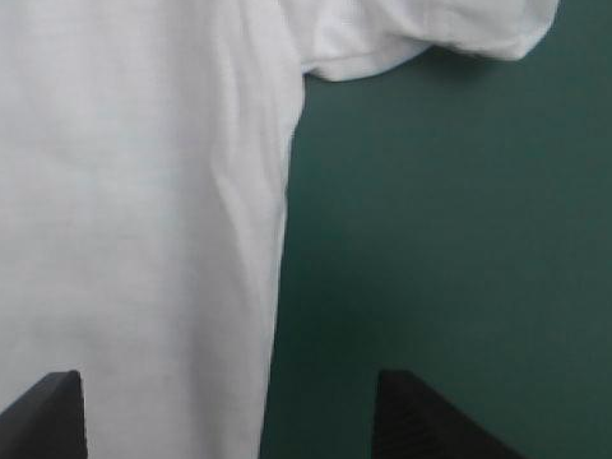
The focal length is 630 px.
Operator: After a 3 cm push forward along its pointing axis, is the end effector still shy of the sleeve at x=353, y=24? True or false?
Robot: true
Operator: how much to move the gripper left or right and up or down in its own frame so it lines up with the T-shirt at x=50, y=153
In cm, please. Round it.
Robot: left by 5 cm, up by 4 cm
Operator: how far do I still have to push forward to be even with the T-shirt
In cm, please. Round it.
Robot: 7 cm
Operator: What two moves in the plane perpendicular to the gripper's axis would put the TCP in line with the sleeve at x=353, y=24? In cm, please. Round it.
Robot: right by 4 cm, up by 7 cm
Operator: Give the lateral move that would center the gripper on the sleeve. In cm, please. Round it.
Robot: right by 4 cm
